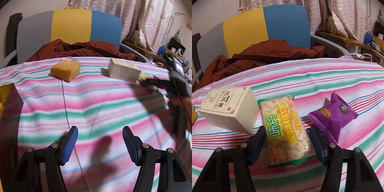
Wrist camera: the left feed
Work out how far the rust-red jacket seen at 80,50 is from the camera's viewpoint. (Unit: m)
0.444 meters.
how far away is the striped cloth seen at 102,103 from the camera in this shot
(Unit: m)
0.187 meters.
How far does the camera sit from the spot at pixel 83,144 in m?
0.123 meters.
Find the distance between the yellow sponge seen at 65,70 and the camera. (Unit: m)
0.208 meters.
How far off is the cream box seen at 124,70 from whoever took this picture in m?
0.252 meters.
